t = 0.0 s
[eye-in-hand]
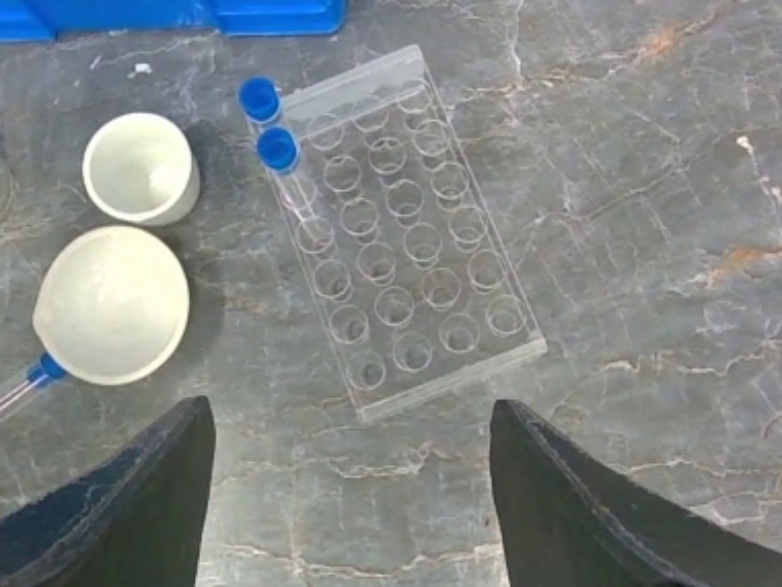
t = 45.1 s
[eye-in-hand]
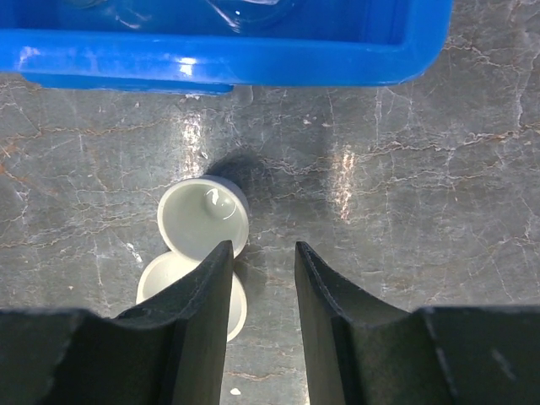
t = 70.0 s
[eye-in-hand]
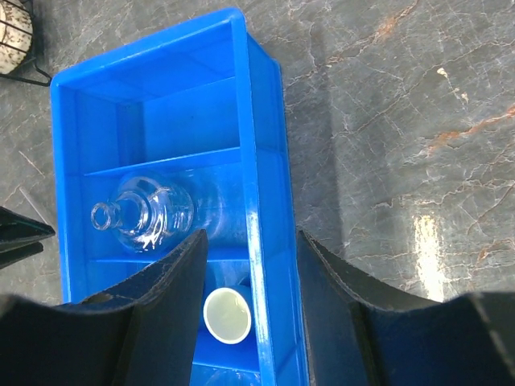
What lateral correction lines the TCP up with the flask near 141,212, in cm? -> Around 9.5 cm left.
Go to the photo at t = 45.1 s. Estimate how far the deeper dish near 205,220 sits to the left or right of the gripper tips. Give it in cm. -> 3.4 cm left, roughly.
